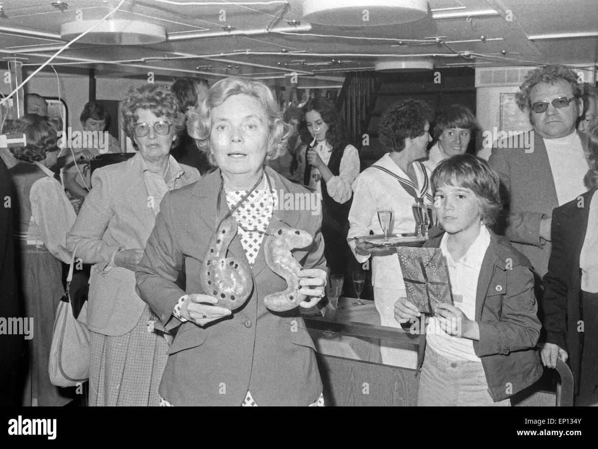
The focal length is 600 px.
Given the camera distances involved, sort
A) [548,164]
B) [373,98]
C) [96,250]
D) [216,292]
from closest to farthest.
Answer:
[216,292], [96,250], [548,164], [373,98]

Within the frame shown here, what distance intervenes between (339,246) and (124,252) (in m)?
2.01

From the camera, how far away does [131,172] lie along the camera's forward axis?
6.96ft

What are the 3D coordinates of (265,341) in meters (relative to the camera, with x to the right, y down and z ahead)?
(-0.08, 0.29, 1.50)

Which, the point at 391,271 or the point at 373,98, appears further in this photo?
the point at 373,98

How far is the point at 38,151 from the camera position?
2666mm

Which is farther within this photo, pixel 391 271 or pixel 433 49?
pixel 433 49

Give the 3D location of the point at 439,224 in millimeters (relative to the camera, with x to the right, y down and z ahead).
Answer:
(446, 0, 1917)

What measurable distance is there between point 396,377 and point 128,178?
122cm

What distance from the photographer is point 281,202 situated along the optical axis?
1551 mm

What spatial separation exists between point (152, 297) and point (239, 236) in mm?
262

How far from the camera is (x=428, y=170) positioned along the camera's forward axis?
9.27ft

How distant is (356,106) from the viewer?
4843mm

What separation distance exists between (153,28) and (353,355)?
177 centimetres

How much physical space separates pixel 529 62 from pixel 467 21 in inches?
46.2

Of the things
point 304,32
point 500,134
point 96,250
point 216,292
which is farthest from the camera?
point 500,134

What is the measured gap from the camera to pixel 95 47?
3.58m

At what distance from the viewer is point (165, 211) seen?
1.52 m

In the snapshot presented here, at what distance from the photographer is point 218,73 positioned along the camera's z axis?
445 cm

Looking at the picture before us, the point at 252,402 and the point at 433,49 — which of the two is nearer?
the point at 252,402

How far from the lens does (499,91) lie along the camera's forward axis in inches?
160

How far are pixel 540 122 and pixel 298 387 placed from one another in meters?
1.60

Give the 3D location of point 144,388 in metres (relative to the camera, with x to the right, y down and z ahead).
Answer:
(-0.52, 0.55, 2.03)
